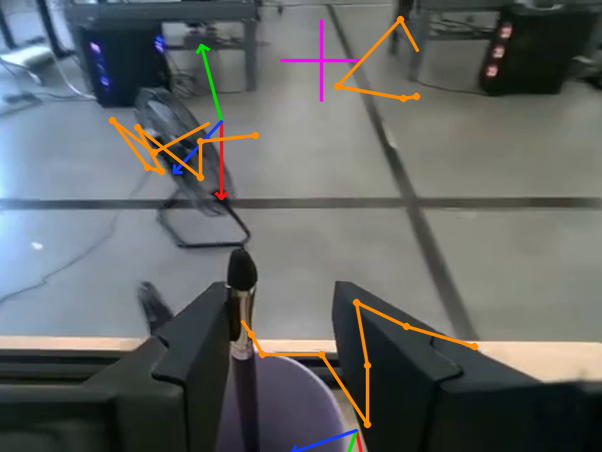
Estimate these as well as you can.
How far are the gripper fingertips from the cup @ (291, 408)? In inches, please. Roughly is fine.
4 in
